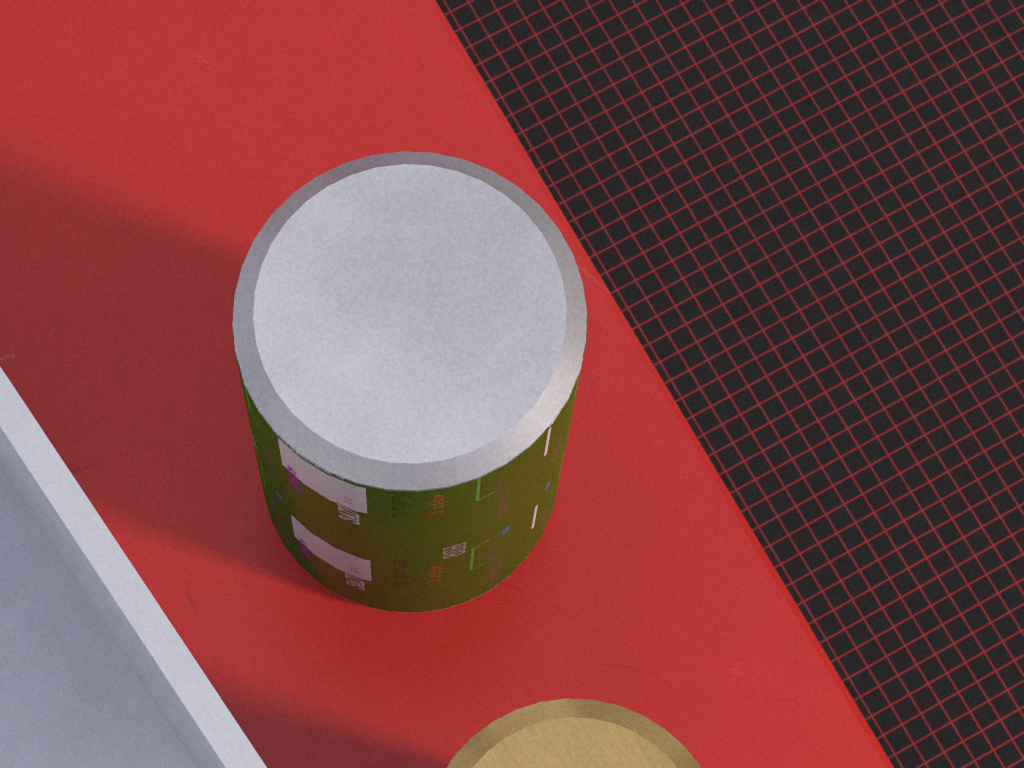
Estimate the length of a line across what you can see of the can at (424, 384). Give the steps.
Actual span ≈ 6.4 cm
Opposite edges: (235, 347), (571, 414)
Span in the image = √((571 − 235)² + (414 − 347)²) = 343 px
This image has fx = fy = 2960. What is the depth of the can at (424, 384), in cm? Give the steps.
Depth = focal length × actual span ÷ span in the image = 2960 × 6.4 ÷ 343 = 55.2 cm
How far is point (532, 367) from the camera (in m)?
0.546
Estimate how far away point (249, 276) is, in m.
0.551
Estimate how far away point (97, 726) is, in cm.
64.4
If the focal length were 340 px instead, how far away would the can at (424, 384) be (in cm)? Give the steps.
Depth = focal length × actual span ÷ span in the image = 340 × 6.4 ÷ 343 = 6.3 cm
